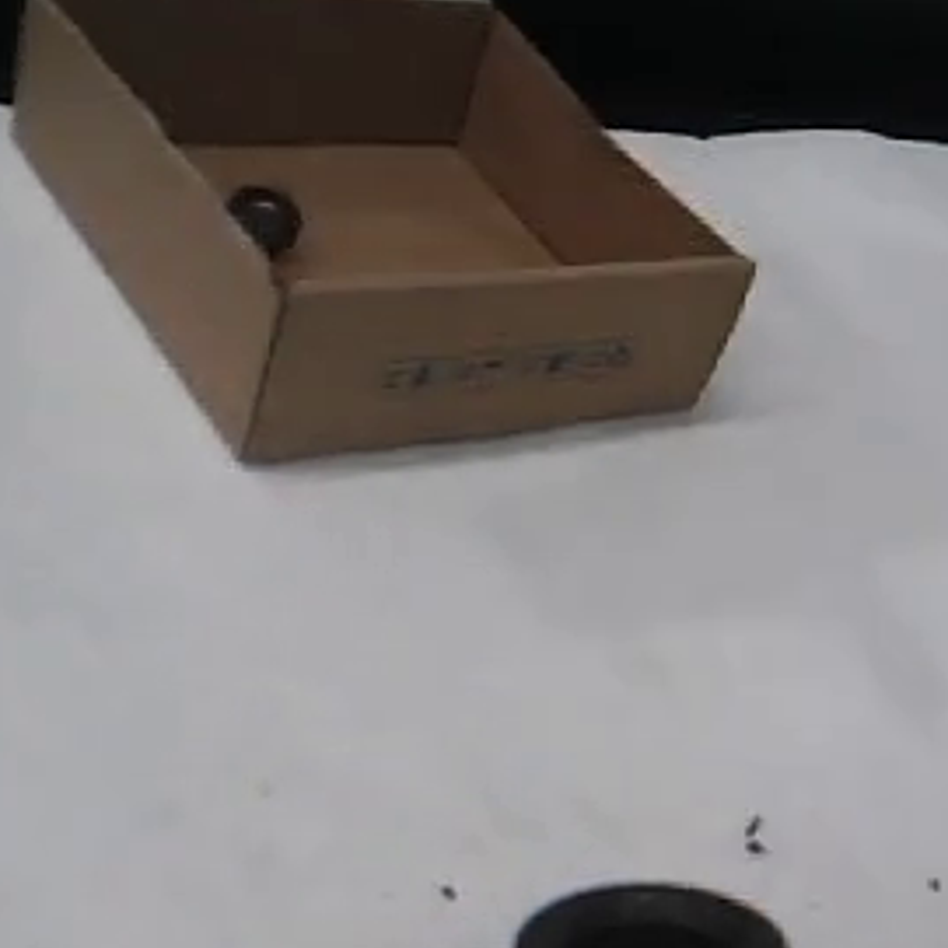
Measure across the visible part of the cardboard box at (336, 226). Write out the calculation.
Actual span ≈ 18.3 cm
Endpoints: (64, 209), (734, 252)
Apparent span = sqrt((734 - 64)^2 + (252 - 209)^2) = 671 px
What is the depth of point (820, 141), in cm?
70.5
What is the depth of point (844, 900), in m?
0.376
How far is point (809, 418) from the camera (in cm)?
53.1
